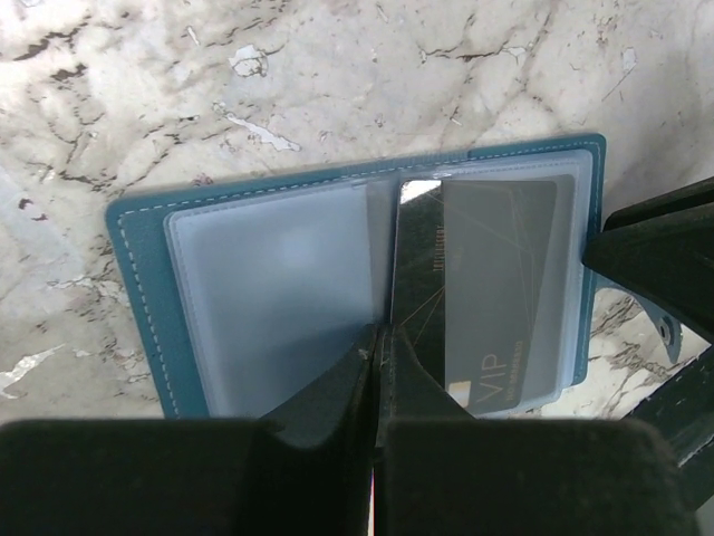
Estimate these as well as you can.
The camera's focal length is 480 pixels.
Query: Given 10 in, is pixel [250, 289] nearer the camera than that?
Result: yes
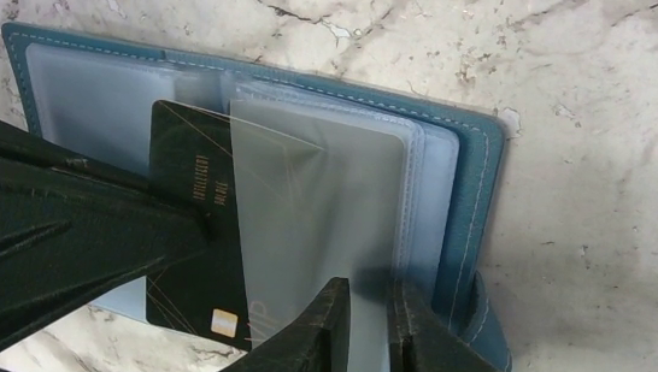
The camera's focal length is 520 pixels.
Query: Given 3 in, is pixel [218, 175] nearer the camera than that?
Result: no
